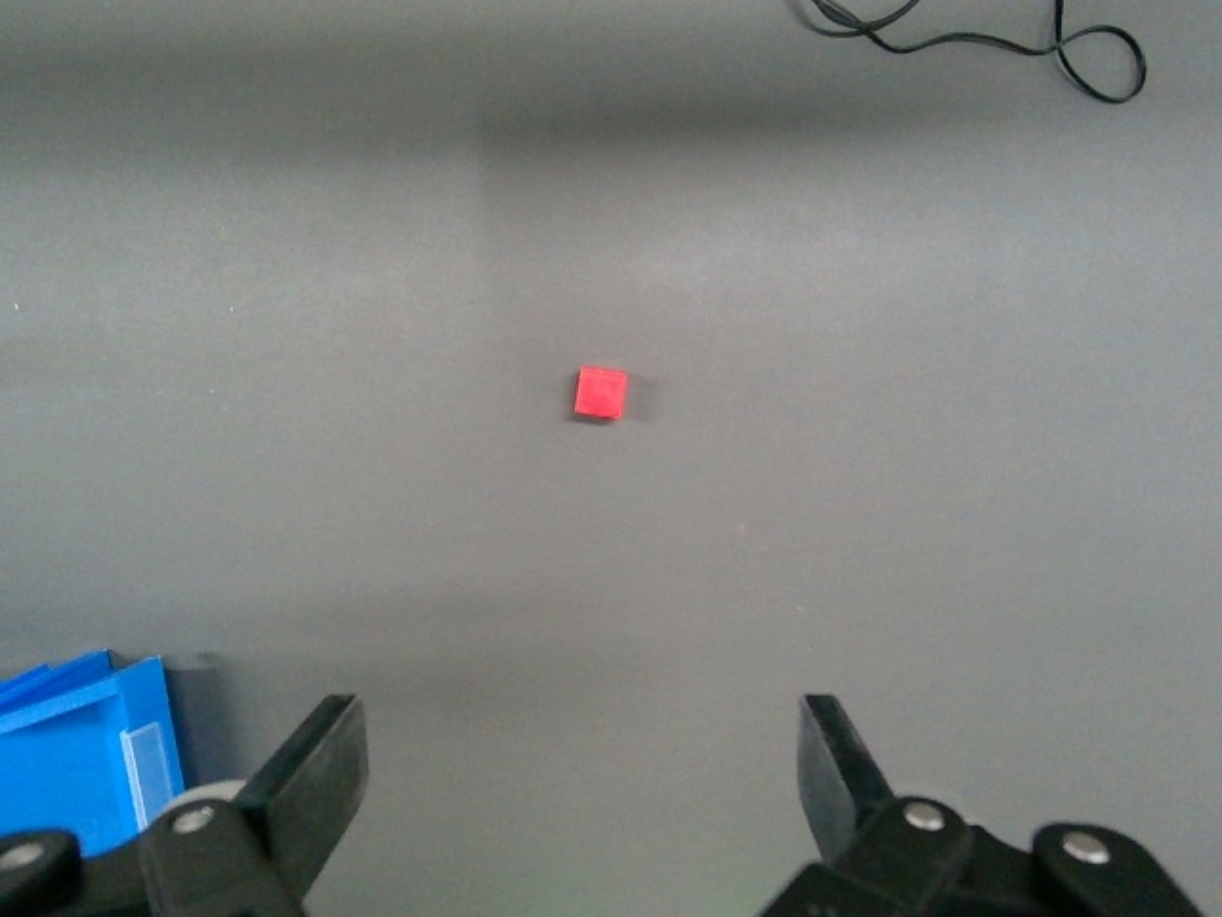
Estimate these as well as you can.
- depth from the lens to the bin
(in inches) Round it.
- Approximately 25in.
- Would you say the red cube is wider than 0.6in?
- Yes
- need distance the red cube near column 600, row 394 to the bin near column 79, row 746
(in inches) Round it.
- Approximately 21in.
